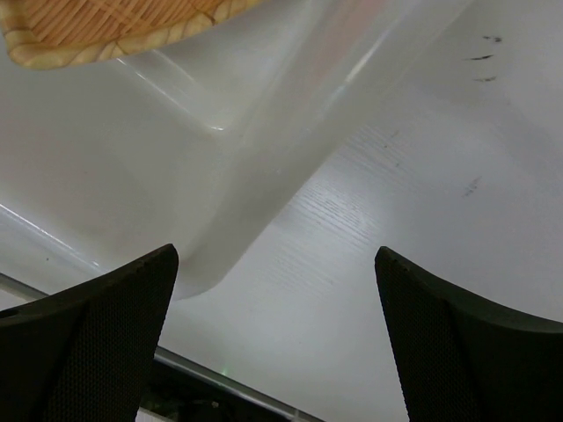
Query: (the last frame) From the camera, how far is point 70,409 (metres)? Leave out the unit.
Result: 0.079
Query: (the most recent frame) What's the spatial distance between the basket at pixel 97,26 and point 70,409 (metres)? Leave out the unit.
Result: 0.172
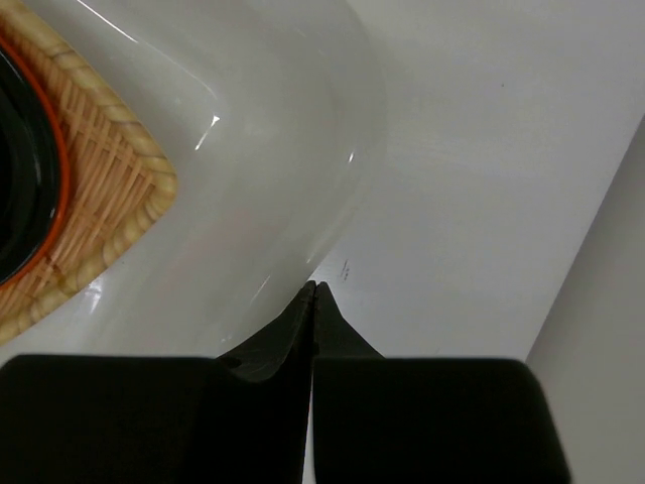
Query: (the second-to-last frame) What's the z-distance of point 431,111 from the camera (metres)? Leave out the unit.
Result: 0.227
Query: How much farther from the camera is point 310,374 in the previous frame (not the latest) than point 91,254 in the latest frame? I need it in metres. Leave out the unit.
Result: 0.203
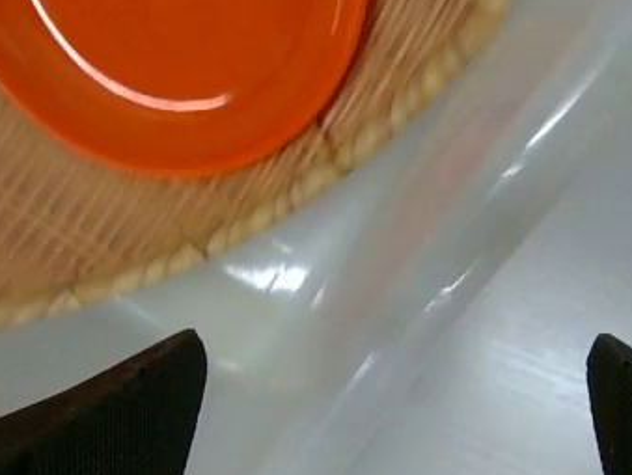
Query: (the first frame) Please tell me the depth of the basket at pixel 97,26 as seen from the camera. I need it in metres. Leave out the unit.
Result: 0.171
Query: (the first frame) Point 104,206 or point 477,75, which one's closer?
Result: point 477,75
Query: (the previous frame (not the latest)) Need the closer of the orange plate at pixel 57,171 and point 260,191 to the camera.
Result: orange plate at pixel 57,171
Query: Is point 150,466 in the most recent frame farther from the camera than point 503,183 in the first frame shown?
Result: no
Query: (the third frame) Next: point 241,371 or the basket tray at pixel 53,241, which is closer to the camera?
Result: basket tray at pixel 53,241
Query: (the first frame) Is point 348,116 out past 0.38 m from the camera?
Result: no
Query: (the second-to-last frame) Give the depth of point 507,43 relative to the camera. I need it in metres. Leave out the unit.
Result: 0.266
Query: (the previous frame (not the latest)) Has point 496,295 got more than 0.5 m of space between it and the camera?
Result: no
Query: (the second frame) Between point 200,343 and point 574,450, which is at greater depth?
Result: point 574,450
